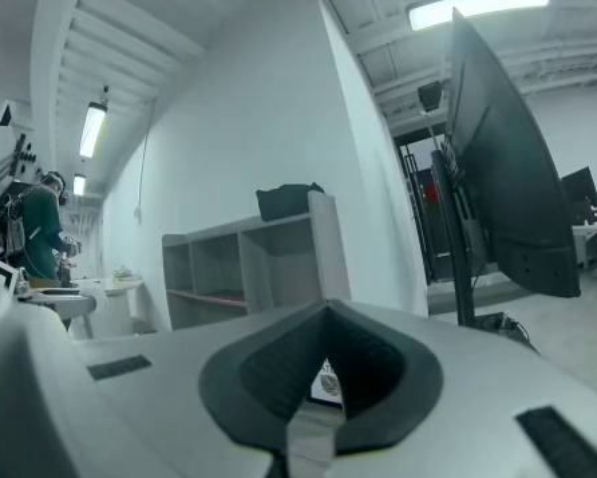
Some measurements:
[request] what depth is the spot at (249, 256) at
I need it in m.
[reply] 0.609
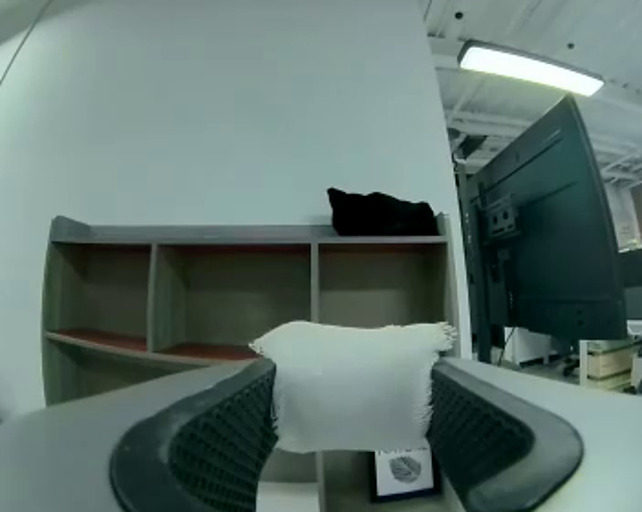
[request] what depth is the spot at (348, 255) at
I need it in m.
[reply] 0.605
